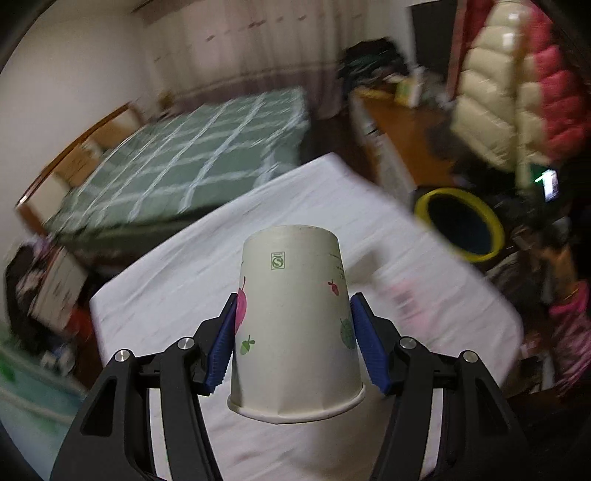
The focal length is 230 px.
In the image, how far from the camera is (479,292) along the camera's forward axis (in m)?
0.275

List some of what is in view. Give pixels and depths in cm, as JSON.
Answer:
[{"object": "yellow-rimmed dark bin", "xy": [460, 224], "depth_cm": 48.4}, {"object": "white-clothed table", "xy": [185, 274], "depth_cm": 38.6}, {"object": "white paper cup", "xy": [296, 326], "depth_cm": 8.9}]

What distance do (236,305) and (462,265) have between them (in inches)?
15.01

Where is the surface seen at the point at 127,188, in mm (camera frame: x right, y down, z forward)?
(-1029, -343, 1106)

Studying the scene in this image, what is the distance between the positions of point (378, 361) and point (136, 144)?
2.452 metres

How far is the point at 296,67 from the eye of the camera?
2.190 meters

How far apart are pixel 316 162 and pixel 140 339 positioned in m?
0.528

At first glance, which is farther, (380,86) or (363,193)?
(380,86)

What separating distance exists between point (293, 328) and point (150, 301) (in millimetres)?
385

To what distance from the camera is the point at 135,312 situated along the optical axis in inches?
13.45

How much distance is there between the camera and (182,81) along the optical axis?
7.423 ft

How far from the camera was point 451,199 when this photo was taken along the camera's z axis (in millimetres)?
510

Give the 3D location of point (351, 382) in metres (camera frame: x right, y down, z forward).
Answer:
(0.025, 0.059, 0.082)

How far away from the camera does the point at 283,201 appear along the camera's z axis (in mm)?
463

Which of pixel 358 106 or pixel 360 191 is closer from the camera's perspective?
pixel 360 191

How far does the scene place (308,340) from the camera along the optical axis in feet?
0.282

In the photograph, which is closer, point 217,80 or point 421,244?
point 421,244

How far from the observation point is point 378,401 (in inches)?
8.54
